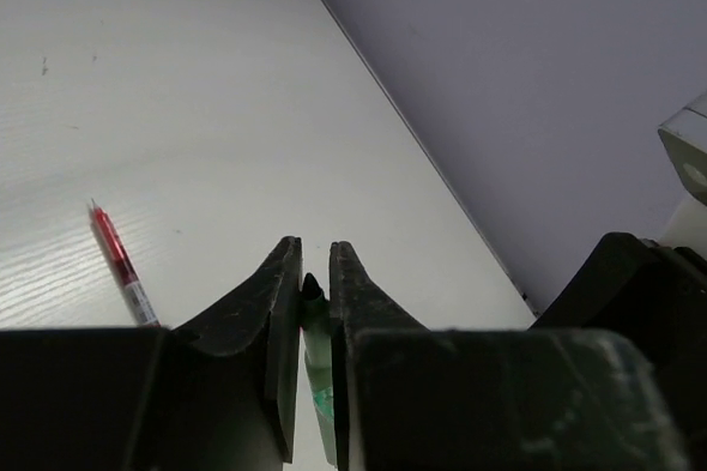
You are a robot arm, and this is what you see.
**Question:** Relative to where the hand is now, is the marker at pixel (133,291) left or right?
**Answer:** Left.

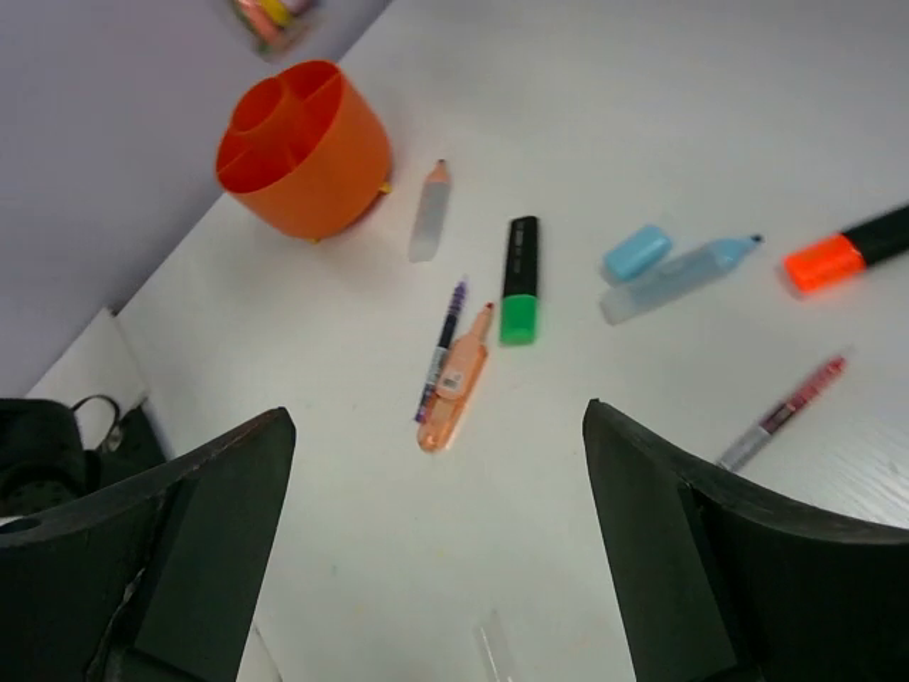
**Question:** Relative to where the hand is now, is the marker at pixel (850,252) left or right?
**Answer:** Right.

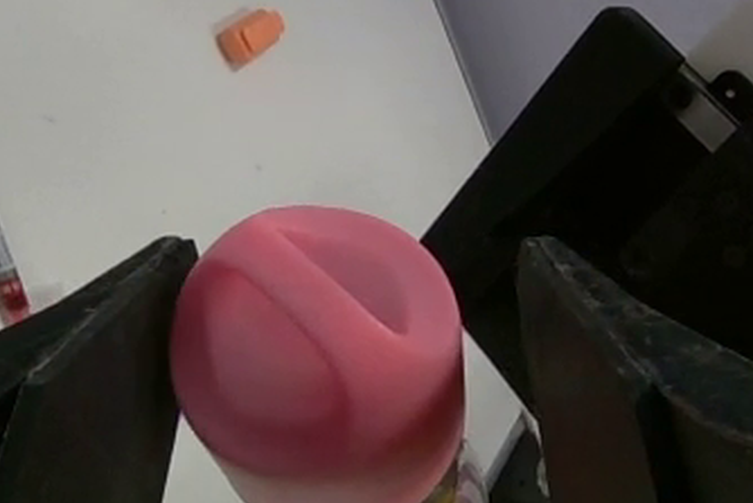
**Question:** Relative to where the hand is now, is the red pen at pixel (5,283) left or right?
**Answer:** Left.

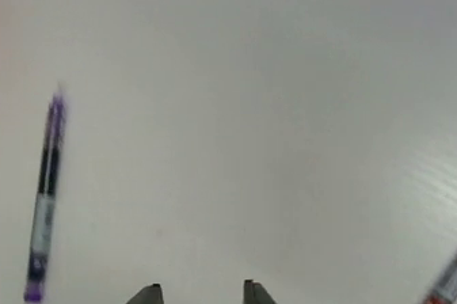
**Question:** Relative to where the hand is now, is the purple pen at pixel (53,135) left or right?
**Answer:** Left.

